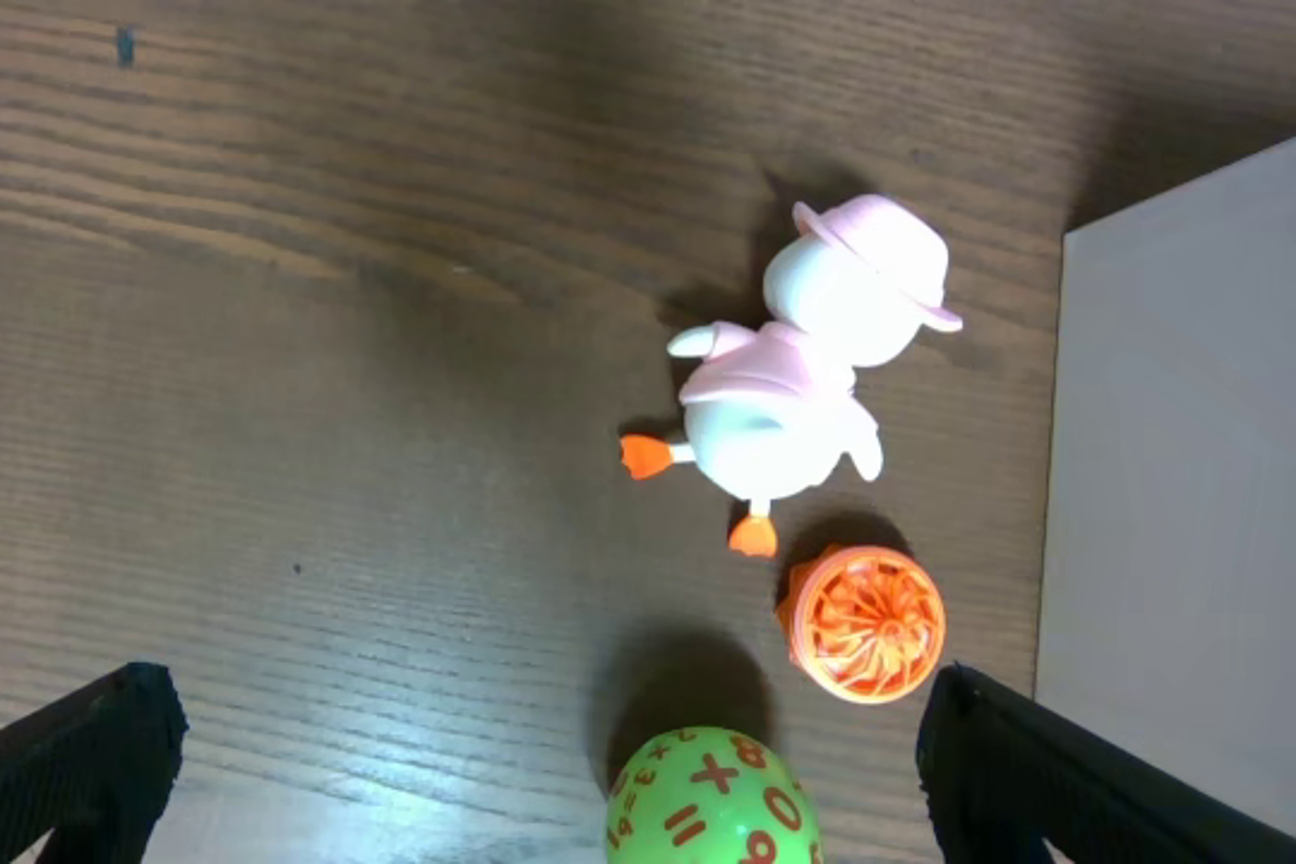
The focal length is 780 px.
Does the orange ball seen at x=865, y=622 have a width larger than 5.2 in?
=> No.
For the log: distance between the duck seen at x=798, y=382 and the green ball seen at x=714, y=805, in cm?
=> ~12.5 cm.
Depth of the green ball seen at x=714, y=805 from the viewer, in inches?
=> ~8.6 in.
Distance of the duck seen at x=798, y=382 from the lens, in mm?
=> ~238 mm.
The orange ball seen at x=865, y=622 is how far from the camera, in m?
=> ~0.256 m.
